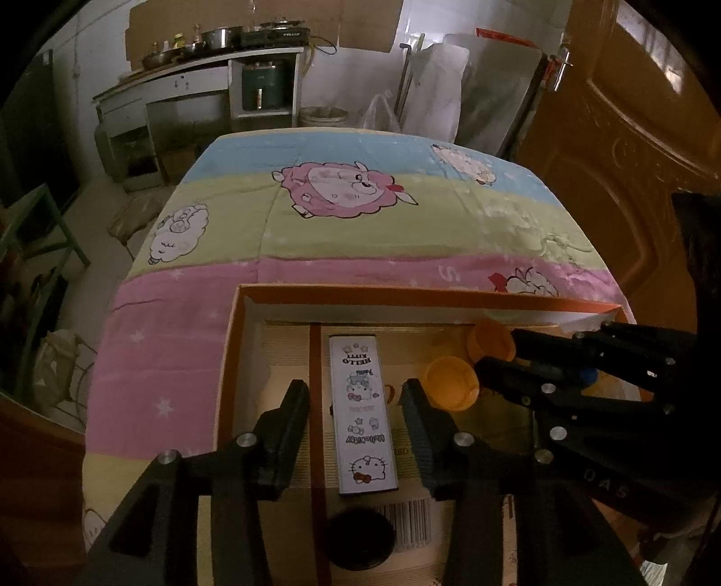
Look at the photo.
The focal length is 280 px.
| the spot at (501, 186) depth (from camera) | 0.305 m |
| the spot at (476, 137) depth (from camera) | 1.070 m |
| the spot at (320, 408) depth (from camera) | 0.128 m |
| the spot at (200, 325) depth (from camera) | 0.143 m |
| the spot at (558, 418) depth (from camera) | 0.083 m |
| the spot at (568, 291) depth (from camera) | 0.210 m |
